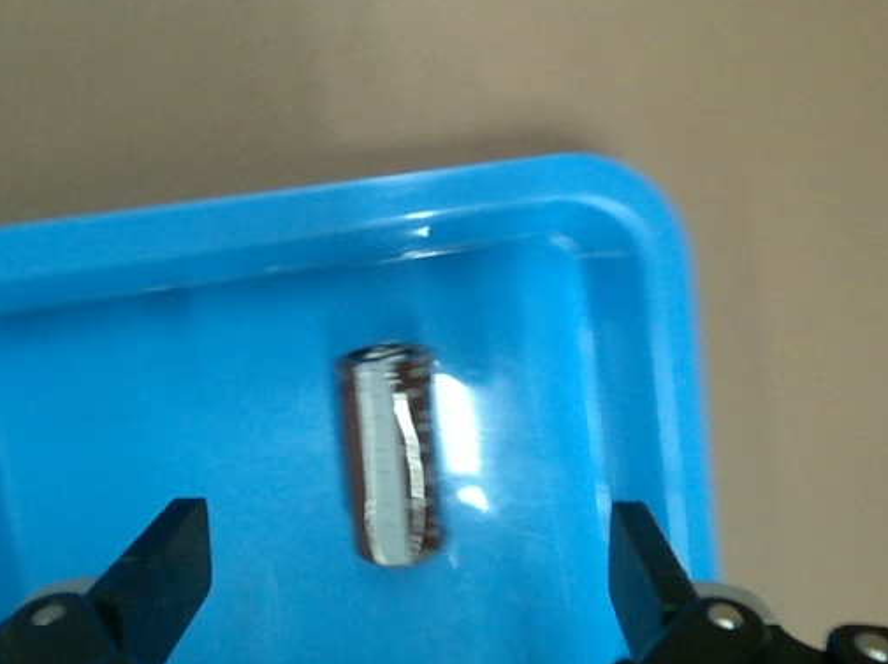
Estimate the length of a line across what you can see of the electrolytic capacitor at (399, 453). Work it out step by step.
Real size ≈ 2.5 cm
Endpoints: (349, 456), (433, 452)
Apparent size = √((433 - 349)² + (456 - 452)²) = 84 px
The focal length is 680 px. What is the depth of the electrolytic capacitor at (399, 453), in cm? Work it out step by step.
Distance from the camera = focal length · real size / apparent size = 680 · 2.5 / 84 = 20.2 cm
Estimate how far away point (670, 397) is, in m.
0.208
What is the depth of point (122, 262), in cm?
17.7
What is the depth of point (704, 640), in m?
0.099
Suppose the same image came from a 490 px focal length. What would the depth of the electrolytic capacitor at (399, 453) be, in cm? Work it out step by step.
Distance from the camera = focal length · real size / apparent size = 490 · 2.5 / 84 = 14.6 cm
